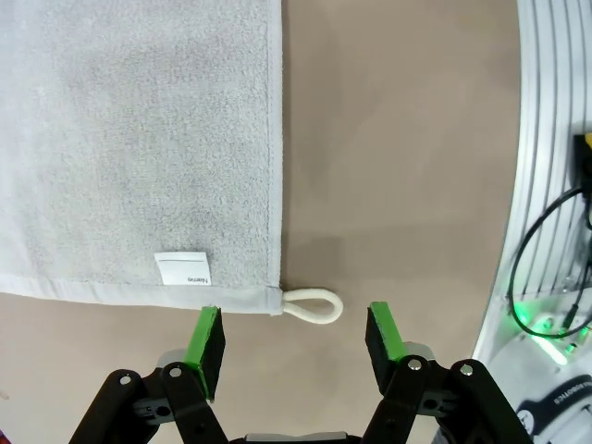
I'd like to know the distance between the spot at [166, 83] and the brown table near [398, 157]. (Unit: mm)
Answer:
130 millimetres
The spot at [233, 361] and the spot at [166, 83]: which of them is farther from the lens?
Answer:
The spot at [233, 361]
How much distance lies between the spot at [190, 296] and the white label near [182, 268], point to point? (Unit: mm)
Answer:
20 millimetres
